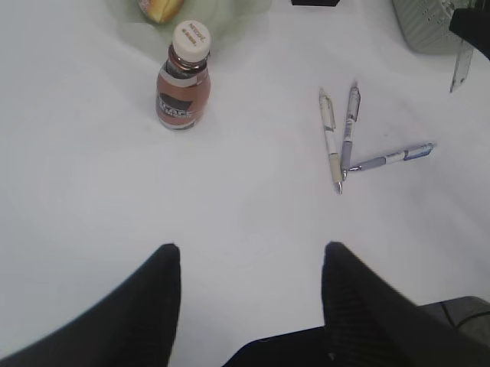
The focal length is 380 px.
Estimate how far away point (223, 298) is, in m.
0.436
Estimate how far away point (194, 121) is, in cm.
44.8
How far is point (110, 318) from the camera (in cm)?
7.7
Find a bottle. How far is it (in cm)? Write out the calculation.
Position in the image: (182, 82)
Opposite edges: (158, 75), (208, 75)
Size in pixels = 208 − 158 = 50 px
Physical size ≈ 5.1 cm
Distance from the camera = focal length × physical size ÷ size in pixels = 380 × 5.1 ÷ 50 = 38.8 cm
